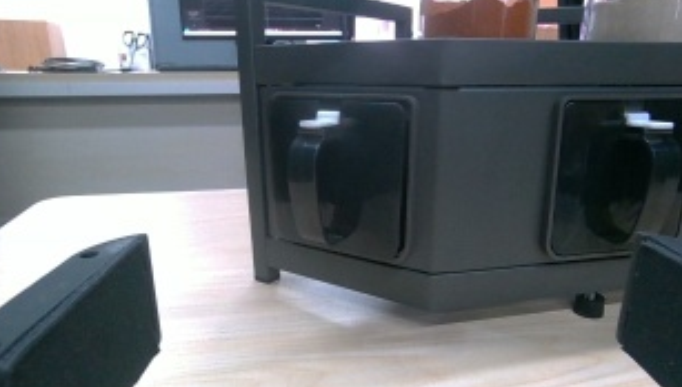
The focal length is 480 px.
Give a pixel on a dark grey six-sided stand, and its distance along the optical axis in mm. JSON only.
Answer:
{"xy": [489, 185], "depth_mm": 226}

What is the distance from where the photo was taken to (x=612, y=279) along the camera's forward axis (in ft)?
0.836

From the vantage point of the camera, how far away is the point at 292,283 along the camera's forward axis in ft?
0.985

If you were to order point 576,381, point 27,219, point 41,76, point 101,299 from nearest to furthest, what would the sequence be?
point 101,299, point 576,381, point 27,219, point 41,76

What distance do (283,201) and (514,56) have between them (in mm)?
135

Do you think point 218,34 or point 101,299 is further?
point 218,34

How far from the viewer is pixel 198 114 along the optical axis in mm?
1545

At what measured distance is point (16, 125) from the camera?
4.684ft

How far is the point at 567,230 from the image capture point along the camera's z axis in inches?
9.56

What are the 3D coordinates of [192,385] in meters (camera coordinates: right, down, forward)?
(-0.061, 0.078, 0.193)

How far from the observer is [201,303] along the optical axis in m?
0.266

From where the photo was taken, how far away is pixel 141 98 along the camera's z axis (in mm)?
1492

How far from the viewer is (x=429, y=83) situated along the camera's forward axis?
208 millimetres

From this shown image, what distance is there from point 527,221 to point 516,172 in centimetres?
2.7

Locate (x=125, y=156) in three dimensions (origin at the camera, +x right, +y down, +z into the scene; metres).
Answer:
(-0.678, -0.114, 1.523)

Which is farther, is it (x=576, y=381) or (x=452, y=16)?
(x=452, y=16)

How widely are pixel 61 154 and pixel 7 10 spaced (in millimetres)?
2447

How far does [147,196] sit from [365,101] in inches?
14.50
